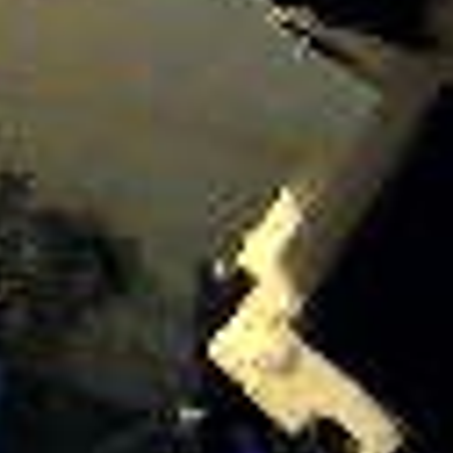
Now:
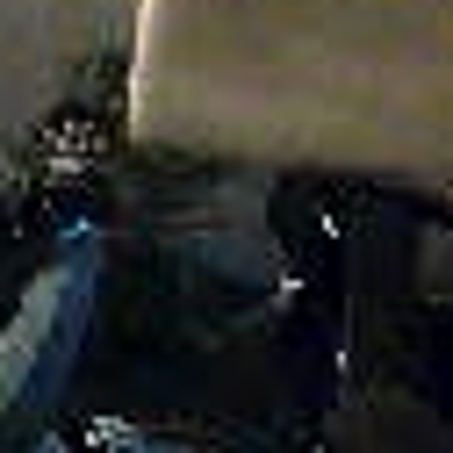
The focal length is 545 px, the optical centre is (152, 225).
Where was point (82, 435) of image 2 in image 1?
out of view
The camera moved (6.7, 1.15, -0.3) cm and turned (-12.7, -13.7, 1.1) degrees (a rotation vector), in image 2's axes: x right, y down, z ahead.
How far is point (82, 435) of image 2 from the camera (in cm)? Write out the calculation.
Same point in image 1: out of view, so can't triangulate
Depth by eye: about 73.7 cm
